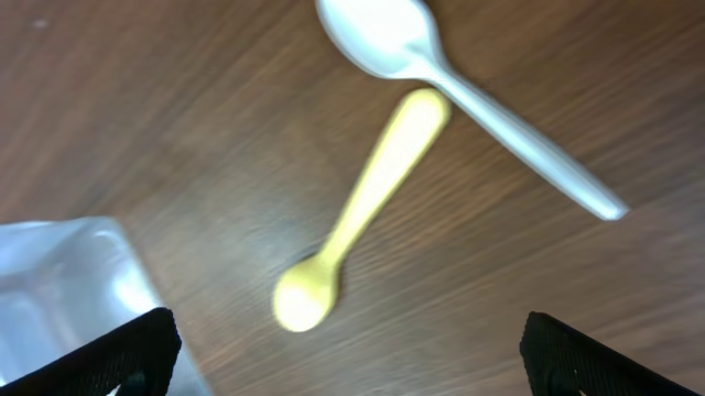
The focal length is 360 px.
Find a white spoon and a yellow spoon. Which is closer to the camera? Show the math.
White spoon: pixel (382, 33), depth ≈ 17.0 cm
Yellow spoon: pixel (306, 286), depth ≈ 20.0 cm
Compare the depths: 17.0 < 20.0
Closer: white spoon
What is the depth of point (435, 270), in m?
0.186
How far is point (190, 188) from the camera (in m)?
0.233
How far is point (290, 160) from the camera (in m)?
0.205
